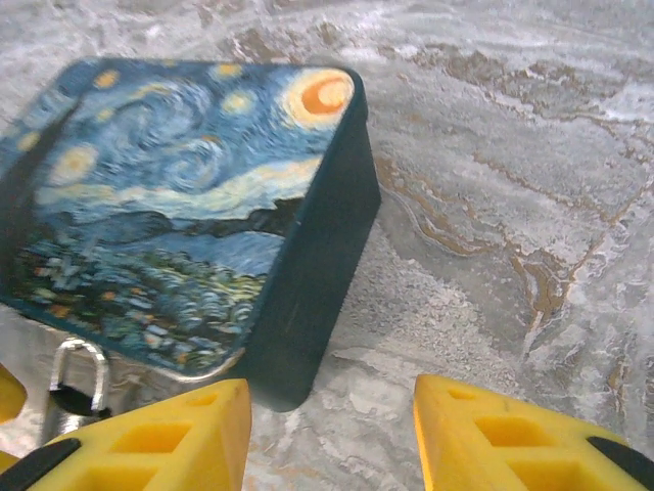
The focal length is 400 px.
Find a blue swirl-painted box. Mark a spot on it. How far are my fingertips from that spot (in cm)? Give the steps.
Where the fingertips would meet: at (333, 396), depth ~ 9.4 cm
Blue swirl-painted box: at (200, 215), depth ~ 13.8 cm
Forward = object depth - fingertip depth = 13.8 - 9.4 = 4.4 cm
Right of the fingertips ~ -4.5 cm
Down from the fingertips ~ -4.6 cm
Total distance = sqrt(forward**2 + right**2 + down**2) = sqrt(4.4**2 + (-4.5)**2 + (-4.6)**2) = 7.8 cm
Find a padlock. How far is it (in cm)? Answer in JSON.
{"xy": [72, 409], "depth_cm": 16.6}
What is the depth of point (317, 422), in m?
0.166
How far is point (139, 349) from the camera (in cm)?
11.7
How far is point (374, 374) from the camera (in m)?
0.170
